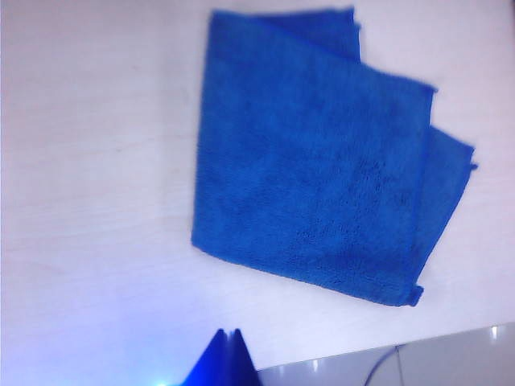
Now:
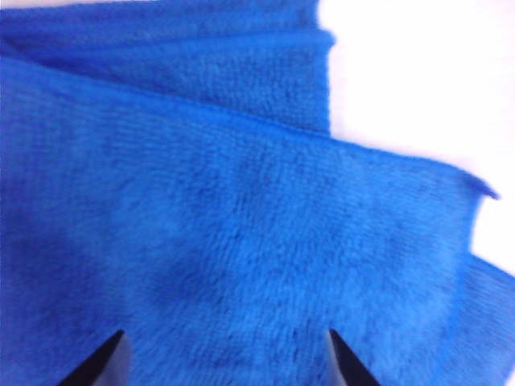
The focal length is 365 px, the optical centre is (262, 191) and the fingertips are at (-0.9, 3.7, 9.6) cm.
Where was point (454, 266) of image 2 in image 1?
[421, 125]
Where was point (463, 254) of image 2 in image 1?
[425, 121]
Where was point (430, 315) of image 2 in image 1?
[412, 147]
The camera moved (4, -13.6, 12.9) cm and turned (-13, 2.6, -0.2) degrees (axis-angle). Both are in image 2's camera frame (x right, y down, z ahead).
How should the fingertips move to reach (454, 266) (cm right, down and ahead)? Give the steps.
Match in image 1: (421, 125)
Lens distortion: small
Corrected for the turn = (421, 125) rotated by (13, -2.6, 0.2) degrees = (412, 37)
Disparity in y = 37 - 266 = -229 px
Pixels from centre = 37 - 191 = -154 px
Depth = (focal length * move down - pixels from centre * move ahead) / disparity = (365 * (-13.6) - (-154) * 12.9) / (-229) = (-4964 - (-1986.6)) / (-229) = -2977.4 / (-229) = 13.0 cm
Right of the camera = (x - centre x) * depth / focal length = (454 - 262) * 13.0 / 365 = 6.8 cm
Down from the camera = (y - centre y) * depth / focal length = (266 - 191) * 13.0 / 365 = 2.7 cm
Offset = (right, down, depth) - fingertips = (6.8, 2.7, 13.0) - (-0.9, 3.7, 9.6) = (7.7, -1.0, 3.4) cm
Would closing now pinch that exact spot? no
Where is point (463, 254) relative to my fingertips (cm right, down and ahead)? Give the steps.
Match in image 1: (425, 121)
Lens distortion: small
Corrected for the turn = (425, 121) rotated by (13, -2.6, 0.2) degrees = (417, 33)
Disparity in y = 33 - 254 = -221 px
Pixels from centre = 33 - 191 = -158 px
Depth = (focal length * move down - pixels from centre * move ahead) / disparity = (365 * (-13.6) - (-158) * 12.9) / (-221) = (-4964 - (-2038.2)) / (-221) = -2925.8 / (-221) = 13.2 cm
Right of the camera = (x - centre x) * depth / focal length = (463 - 262) * 13.2 / 365 = 7.3 cm
Down from the camera = (y - centre y) * depth / focal length = (254 - 191) * 13.2 / 365 = 2.3 cm
Offset = (right, down, depth) - fingertips = (7.3, 2.3, 13.2) - (-0.9, 3.7, 9.6) = (8.2, -1.4, 3.6) cm
Would closing now pinch that exact spot? no
